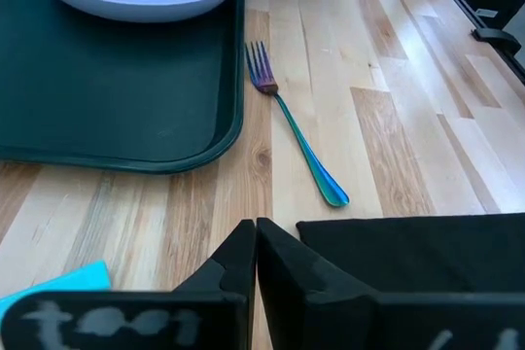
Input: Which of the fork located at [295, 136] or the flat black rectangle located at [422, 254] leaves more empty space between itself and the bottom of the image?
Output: the fork
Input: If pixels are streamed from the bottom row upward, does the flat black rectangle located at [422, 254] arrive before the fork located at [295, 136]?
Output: yes
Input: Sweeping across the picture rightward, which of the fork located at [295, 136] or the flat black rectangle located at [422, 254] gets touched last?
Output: the flat black rectangle
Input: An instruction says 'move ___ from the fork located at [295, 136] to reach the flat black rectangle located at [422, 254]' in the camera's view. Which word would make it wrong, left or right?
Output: left
